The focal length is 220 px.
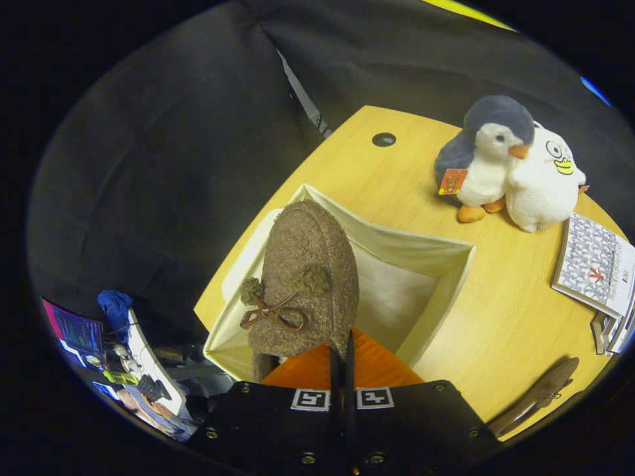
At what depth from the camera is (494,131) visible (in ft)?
0.499

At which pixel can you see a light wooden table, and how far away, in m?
[508, 330], 0.206 m

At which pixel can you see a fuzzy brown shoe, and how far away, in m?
[303,277], 0.125 m

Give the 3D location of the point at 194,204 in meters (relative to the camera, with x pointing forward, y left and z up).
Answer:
(0.707, 0.461, 0.144)

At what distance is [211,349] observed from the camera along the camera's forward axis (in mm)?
213

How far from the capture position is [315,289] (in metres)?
0.121

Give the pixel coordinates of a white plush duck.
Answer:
(544, 181)

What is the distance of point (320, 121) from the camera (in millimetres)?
856

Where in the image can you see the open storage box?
(442,264)

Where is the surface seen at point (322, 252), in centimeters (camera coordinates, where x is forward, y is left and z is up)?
(13.2, -0.3, -1.0)

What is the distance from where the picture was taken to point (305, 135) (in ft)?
2.768

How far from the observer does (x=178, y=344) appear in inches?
37.57

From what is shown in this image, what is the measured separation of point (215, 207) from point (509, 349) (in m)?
0.975

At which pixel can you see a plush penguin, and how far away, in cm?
(485, 155), 19.3 cm

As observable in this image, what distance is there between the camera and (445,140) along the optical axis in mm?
382

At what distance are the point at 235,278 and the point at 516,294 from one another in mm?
534

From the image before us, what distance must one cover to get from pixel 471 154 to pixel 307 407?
326 mm

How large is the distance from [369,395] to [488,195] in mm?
319

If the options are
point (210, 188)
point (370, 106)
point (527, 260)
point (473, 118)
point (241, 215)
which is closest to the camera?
point (473, 118)

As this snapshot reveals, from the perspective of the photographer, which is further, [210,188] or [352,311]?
[210,188]

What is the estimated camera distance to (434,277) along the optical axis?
0.929 feet

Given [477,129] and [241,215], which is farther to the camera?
[241,215]
